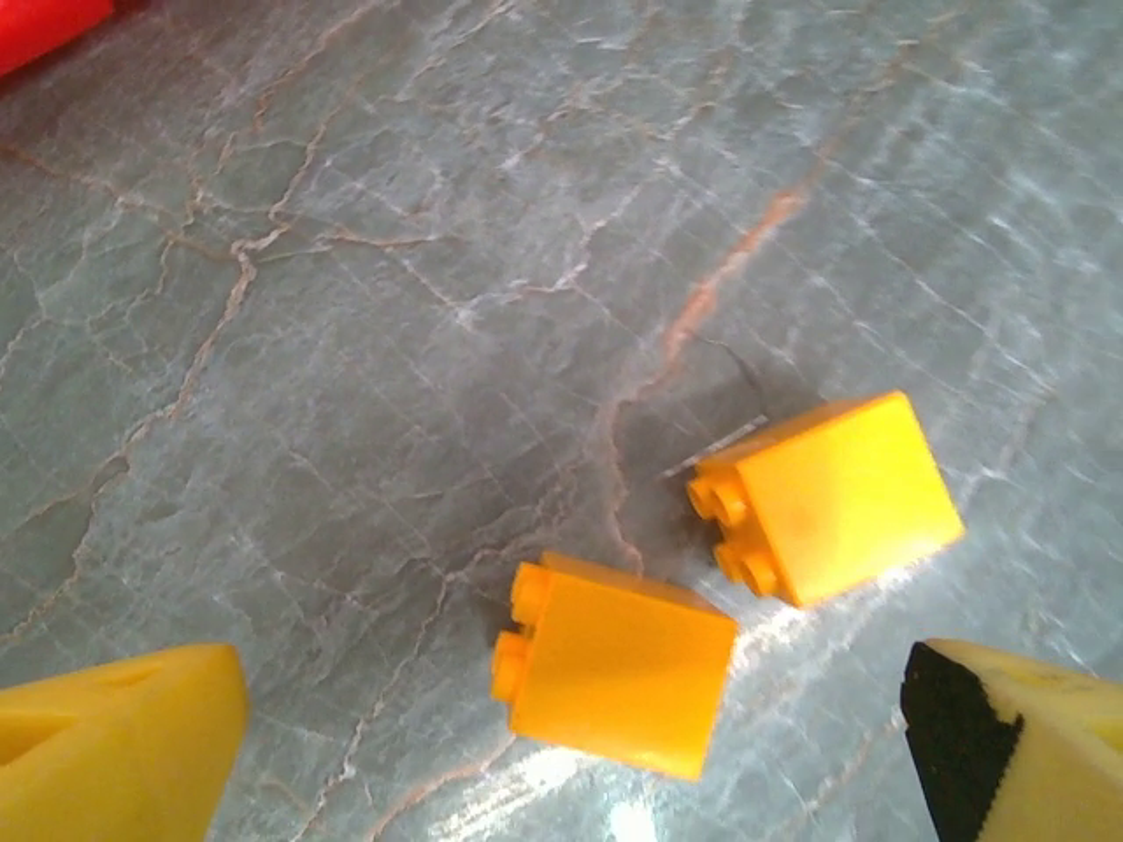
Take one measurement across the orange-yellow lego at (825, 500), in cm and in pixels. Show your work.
Actual size ≈ 4.9 cm
Edge pixels: (715, 548), (931, 456)
Size in pixels = √((931 − 715)² + (548 − 456)²) = 235 px
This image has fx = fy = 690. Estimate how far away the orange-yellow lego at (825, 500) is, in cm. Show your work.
Distance = focal length × actual size / size in pixels = 690 × 4.9 / 235 = 14.4 cm
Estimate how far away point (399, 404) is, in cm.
16.2
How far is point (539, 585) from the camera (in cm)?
13.6
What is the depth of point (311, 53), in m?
0.164
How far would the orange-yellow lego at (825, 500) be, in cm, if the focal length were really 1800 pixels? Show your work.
Distance = focal length × actual size / size in pixels = 1800 × 4.9 / 235 = 37.5 cm
